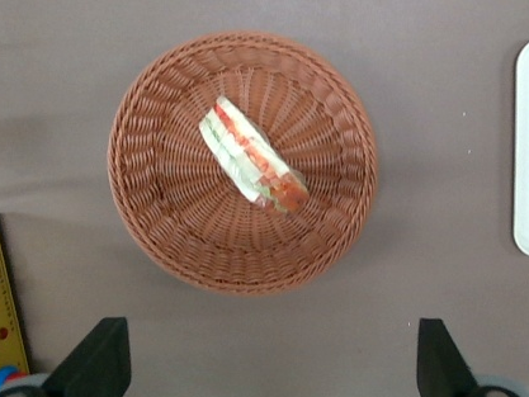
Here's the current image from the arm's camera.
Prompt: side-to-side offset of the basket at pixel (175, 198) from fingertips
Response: 15.0 centimetres to the left

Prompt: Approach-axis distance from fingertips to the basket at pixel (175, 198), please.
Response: 42.0 centimetres

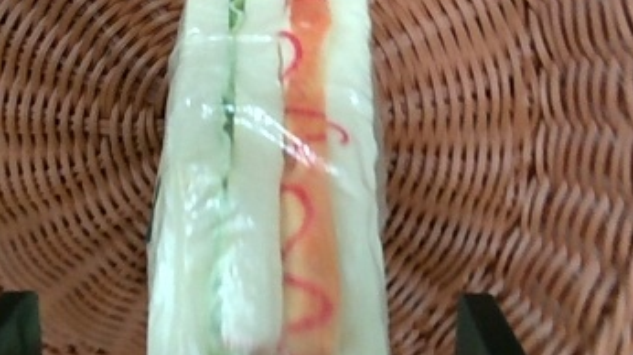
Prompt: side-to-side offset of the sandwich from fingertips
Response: 0.3 centimetres to the right

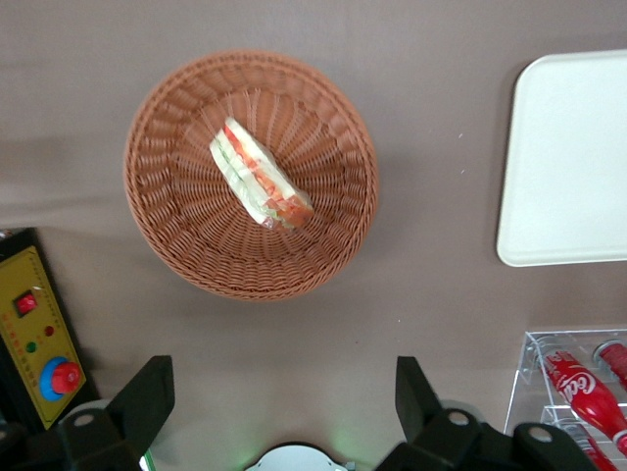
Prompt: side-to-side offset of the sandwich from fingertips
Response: 4.3 centimetres to the left

